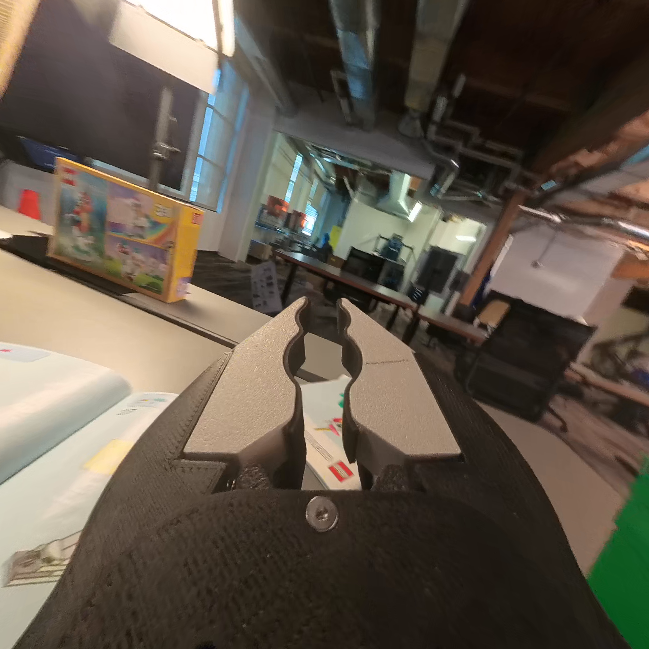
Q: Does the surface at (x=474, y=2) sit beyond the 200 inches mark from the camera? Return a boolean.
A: false
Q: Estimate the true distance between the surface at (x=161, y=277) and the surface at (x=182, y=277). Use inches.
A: That's roughly 1.2 inches.
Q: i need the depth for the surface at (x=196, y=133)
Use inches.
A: Around 152.4 inches.
